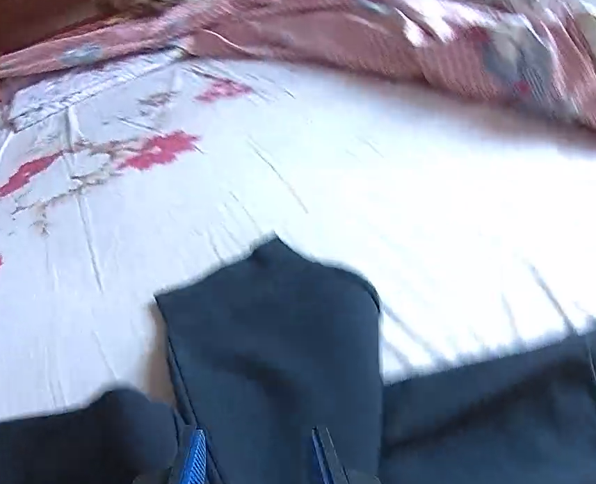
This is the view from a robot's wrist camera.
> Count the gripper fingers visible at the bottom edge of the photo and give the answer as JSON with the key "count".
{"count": 2}
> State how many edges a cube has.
A cube has 12 edges.
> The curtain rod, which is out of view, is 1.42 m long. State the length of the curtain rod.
1.42 m
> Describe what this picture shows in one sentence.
A gripper with blue-marked fingers is over a dark garment lying on a white sheet with a red floral pattern, with a rumpled pinkish cloth along the far side.
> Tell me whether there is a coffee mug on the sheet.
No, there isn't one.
> How far do you reckon the rumpled reddish blanket at (x=326, y=21) is from the bed at (x=396, y=202)? Roughly is fine.
That's roughly 22 inches.
